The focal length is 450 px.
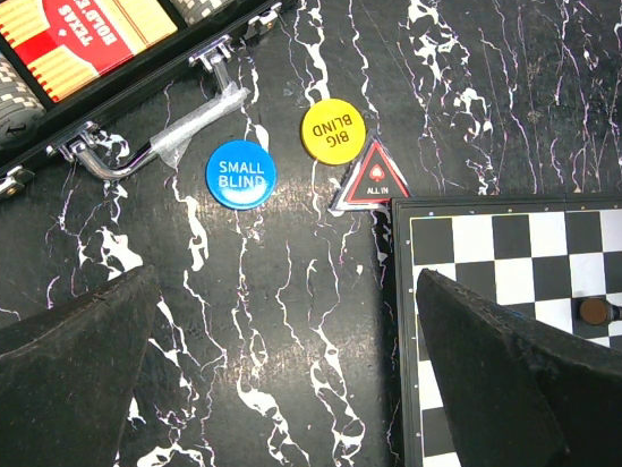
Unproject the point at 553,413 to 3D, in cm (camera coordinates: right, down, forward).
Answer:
(4.0, 3.0, 7.5)

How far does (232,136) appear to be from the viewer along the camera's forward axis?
1.049 feet

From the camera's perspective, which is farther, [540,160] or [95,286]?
[540,160]

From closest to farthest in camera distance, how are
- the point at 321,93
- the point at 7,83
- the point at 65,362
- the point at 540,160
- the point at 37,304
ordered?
the point at 65,362, the point at 7,83, the point at 37,304, the point at 321,93, the point at 540,160

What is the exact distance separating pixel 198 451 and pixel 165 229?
0.515 feet

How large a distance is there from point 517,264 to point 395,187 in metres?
0.117

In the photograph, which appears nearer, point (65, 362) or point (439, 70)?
point (65, 362)

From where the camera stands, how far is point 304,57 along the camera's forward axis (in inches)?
13.26

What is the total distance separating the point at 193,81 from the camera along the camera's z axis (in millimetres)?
312

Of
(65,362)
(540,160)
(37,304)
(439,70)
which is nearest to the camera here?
(65,362)

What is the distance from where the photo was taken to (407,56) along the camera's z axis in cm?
36.2

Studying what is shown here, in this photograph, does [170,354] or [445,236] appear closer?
[170,354]

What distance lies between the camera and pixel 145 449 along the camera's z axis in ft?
0.978

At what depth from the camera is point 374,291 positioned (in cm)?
34.8

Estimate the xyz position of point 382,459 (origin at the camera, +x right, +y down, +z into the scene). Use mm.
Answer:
(55, 174, 346)

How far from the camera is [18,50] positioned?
0.837 feet

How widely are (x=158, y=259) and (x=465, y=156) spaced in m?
0.258

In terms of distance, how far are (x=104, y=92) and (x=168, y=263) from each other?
0.118 meters

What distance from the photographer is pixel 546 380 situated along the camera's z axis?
0.253 ft

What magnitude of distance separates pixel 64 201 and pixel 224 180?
10.8 cm

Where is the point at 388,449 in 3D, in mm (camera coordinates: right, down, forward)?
(60, 167, 348)

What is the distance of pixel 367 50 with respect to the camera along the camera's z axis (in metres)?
0.352

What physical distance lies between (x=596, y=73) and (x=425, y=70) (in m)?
0.179
